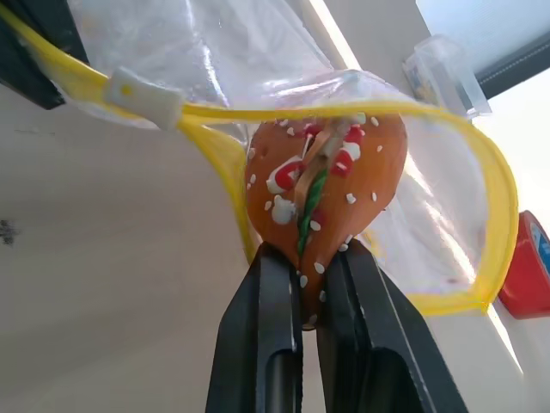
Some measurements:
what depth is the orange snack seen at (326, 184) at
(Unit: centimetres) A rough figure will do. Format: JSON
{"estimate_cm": 7}
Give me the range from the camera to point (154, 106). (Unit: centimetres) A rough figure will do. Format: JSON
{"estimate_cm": 7}
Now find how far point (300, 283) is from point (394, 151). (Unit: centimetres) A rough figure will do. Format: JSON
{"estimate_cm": 4}
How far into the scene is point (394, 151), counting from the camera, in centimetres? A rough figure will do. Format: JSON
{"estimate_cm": 8}
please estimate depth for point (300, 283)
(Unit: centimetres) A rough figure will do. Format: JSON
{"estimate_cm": 7}
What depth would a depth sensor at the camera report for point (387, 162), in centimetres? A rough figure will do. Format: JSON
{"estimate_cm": 8}
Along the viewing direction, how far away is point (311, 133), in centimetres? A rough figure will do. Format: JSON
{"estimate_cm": 8}
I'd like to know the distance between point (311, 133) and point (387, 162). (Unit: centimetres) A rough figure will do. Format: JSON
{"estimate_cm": 2}
